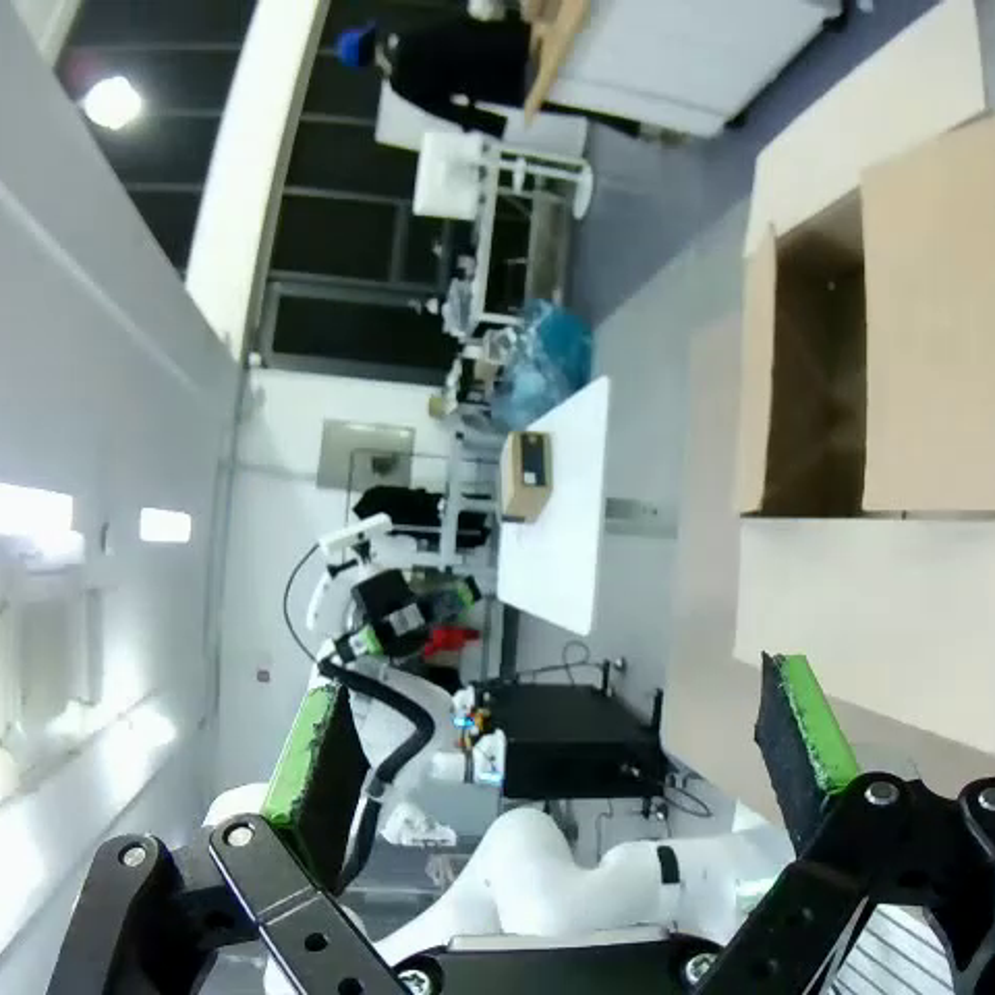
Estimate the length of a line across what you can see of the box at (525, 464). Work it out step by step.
Actual size ≈ 24.6 cm
Opposite edges: (525, 432), (525, 521)
Apparent size = 521 - 432 = 89 px
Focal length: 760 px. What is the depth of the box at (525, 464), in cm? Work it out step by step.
Depth = focal length * actual size / apparent size = 760 * 24.6 / 89 = 210.1 cm
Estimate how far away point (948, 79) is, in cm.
39.2
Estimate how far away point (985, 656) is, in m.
0.37
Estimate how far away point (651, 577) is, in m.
3.15
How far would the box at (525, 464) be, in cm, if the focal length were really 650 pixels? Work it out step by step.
Depth = focal length * actual size / apparent size = 650 * 24.6 / 89 = 179.7 cm
